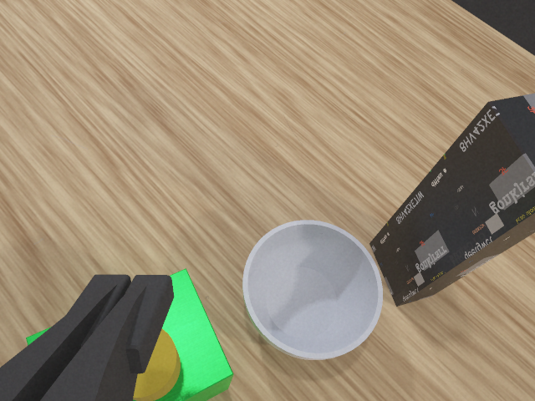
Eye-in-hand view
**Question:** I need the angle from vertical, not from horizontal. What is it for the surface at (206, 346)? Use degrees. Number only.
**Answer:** 90

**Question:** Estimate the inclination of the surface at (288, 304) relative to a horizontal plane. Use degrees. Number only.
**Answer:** 0

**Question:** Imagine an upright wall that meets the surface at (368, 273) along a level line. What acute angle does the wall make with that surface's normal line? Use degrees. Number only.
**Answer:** 83

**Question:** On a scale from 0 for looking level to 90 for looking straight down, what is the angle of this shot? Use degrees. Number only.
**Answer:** 61

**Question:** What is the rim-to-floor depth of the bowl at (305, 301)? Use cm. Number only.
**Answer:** 4

